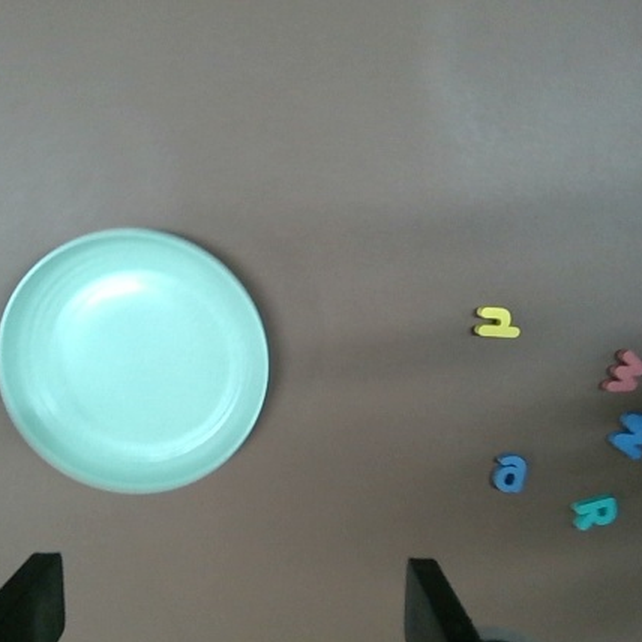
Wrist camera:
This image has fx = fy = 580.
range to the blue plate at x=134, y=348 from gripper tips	0.310 meters
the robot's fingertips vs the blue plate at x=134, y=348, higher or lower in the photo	lower
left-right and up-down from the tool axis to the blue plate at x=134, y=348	left 0.097 meters and up 0.051 meters
